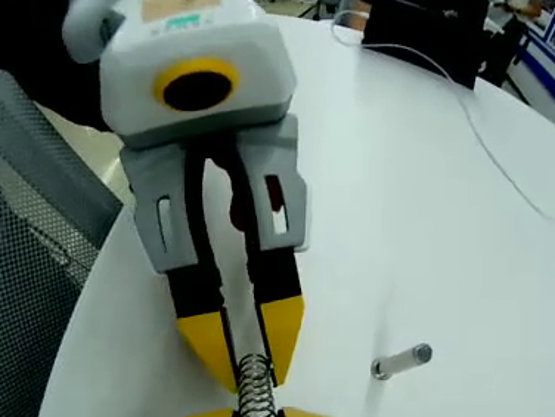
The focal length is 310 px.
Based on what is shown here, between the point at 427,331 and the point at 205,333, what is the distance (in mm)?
171

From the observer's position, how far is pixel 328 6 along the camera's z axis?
5.729ft

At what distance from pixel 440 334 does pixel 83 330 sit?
272mm

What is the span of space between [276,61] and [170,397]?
0.192m

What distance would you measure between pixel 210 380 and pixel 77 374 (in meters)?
0.098

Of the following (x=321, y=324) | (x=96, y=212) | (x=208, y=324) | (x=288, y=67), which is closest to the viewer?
(x=288, y=67)

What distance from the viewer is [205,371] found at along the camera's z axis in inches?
6.93

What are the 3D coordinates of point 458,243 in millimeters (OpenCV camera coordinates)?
(172, 26, 260)

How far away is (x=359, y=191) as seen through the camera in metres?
0.281

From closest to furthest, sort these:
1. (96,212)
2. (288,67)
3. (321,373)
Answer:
(288,67) → (321,373) → (96,212)

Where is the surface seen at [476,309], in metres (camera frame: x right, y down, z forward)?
(0.175, 0.079, 0.221)

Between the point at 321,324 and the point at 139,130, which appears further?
the point at 321,324

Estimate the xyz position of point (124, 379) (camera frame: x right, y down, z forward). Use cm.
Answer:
(-10.1, 10.9, 16.5)

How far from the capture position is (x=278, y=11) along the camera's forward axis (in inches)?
100.62

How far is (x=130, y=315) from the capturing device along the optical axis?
19.2 cm

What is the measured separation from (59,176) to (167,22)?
177mm

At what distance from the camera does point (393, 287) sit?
0.741ft

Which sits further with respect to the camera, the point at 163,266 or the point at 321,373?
the point at 321,373

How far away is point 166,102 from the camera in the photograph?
0.097 m

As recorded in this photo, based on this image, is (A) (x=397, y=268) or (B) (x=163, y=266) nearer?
(B) (x=163, y=266)

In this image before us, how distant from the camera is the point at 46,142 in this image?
18.0 cm

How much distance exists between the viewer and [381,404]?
172 millimetres

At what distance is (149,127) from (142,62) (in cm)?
3.8
